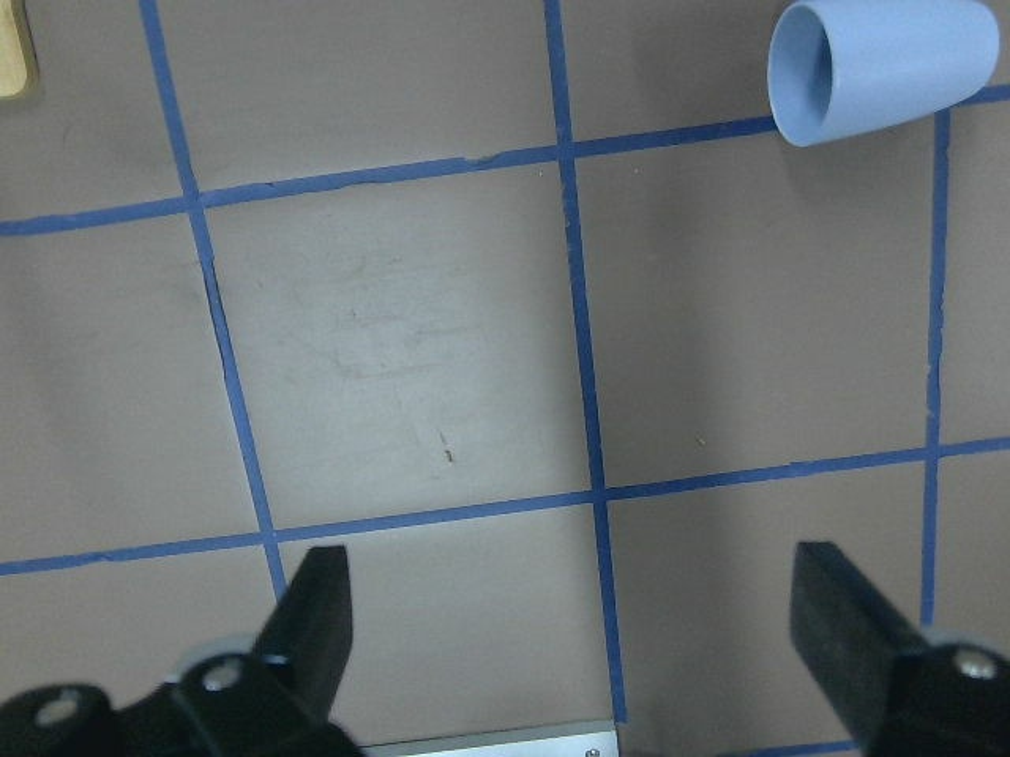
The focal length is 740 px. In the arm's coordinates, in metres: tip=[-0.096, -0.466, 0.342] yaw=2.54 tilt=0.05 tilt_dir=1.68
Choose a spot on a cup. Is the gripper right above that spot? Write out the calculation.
Cup: at (857, 67)
Where the gripper would land: (528, 308)
Error right in the image ~ 0.174 m
Error up in the image ~ 0.137 m
Image right, in the arm's axes = (cos(yaw), sin(yaw)) = (cos(2.54), sin(2.54)) = (-0.824, 0.566)
Image up, in the arm's axes = (-sin(yaw), cos(yaw)) = (-0.566, -0.824)
Move = error right * image right + error up * image up = 0.174 * (-0.824, 0.566) + 0.137 * (-0.566, -0.824) = (-0.221, -0.014) m
Target = tip + move = (-0.096, -0.466) + (-0.221, -0.014) = (-0.317, -0.480) m
Length of the move = sqrt((-0.221)**2 + (-0.014)**2) = 0.221 m
Lined up (within 0.02 m)? 0.221 >= 0.02, so no
